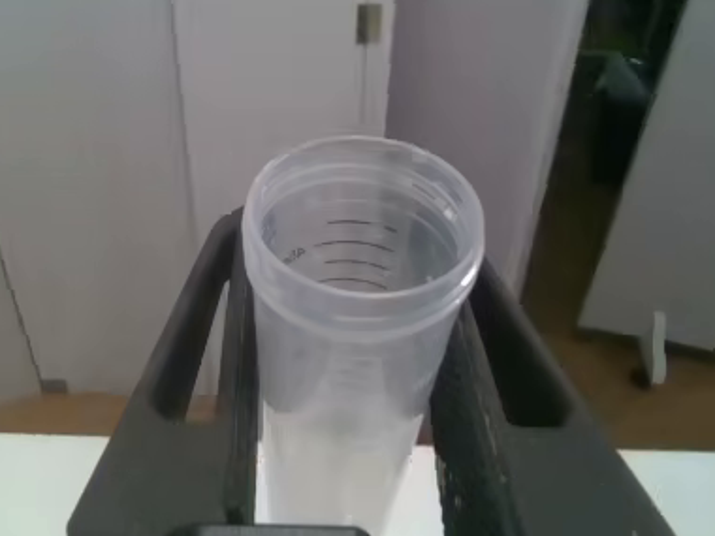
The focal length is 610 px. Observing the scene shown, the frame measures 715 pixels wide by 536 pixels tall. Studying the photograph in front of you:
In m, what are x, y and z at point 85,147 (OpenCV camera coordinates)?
(-0.475, -0.210, 1.016)

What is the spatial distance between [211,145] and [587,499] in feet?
3.202

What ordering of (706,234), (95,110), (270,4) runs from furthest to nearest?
(706,234) → (95,110) → (270,4)

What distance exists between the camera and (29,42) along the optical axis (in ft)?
2.981

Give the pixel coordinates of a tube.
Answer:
(360,320)

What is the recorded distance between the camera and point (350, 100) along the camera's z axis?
0.743 meters

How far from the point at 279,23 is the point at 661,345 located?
115.3 centimetres

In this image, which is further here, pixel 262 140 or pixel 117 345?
pixel 117 345

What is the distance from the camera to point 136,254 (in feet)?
3.767

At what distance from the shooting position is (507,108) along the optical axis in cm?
89.7

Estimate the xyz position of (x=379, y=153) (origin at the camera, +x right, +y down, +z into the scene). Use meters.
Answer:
(0.004, -0.021, 0.111)

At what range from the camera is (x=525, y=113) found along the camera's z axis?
886 mm

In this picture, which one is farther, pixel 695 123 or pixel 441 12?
pixel 695 123

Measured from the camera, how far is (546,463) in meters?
0.075

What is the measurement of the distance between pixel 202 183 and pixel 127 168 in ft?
0.463

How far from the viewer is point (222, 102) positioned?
3.017 feet

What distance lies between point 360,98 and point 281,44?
150 millimetres

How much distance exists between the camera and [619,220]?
4.467 ft
